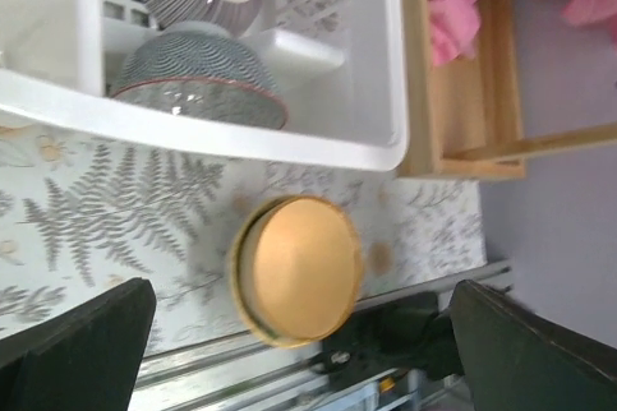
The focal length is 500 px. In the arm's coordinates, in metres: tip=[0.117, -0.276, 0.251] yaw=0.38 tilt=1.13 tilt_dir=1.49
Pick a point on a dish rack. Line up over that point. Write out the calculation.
Dish rack: pixel (328, 33)
Spot straight below the gripper: (52, 275)
Gap right in the picture: about 0.169 m
Gap up in the picture: about 0.189 m
Picture right, in the arm's axes = (cos(yaw), sin(yaw)) = (cos(0.38), sin(0.38)) = (0.929, 0.371)
Picture up, in the arm's axes = (-sin(yaw), cos(yaw)) = (-0.371, 0.929)
Move = gap right * picture right + gap up * picture up = 0.169 * (0.929, 0.371) + 0.189 * (-0.371, 0.929) = (0.087, 0.238) m
Goal = tip + move = (0.117, -0.276) + (0.087, 0.238) = (0.204, -0.038) m
Distance to move = sqrt(0.087^2 + 0.238^2) = 0.253 m
Lined up before moving (within 0.02 m)? 0.253 >= 0.02, so no
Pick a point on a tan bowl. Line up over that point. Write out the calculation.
Tan bowl: pixel (294, 259)
Spot straight below the gripper: (52, 275)
Gap right in the picture: about 0.162 m
Gap up in the picture: about 0.012 m
Picture right, in the arm's axes = (cos(yaw), sin(yaw)) = (cos(0.38), sin(0.38)) = (0.929, 0.371)
Picture up, in the arm's axes = (-sin(yaw), cos(yaw)) = (-0.371, 0.929)
Move = gap right * picture right + gap up * picture up = 0.162 * (0.929, 0.371) + 0.012 * (-0.371, 0.929) = (0.146, 0.071) m
Goal = tip + move = (0.117, -0.276) + (0.146, 0.071) = (0.263, -0.205) m
Distance to move = sqrt(0.146^2 + 0.071^2) = 0.162 m
Lined up before moving (within 0.02 m)? 0.162 >= 0.02, so no
